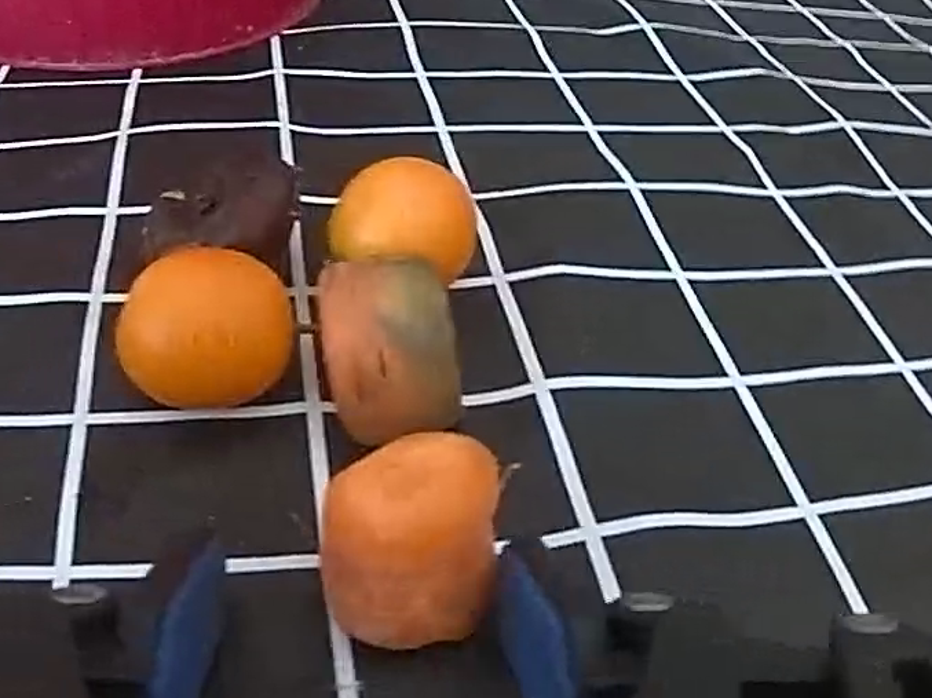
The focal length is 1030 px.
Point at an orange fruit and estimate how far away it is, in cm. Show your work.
Position in the image: (208, 321)
Opposite edges: (116, 327), (293, 327)
Size in the image = 293 - 116 = 177 px
True size ≈ 3.2 cm
Distance from the camera = focal length * true size / size in the image = 1030 * 3.2 / 177 = 18.6 cm
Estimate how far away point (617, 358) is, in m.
0.211
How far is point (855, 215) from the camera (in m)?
0.265
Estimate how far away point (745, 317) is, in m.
0.224
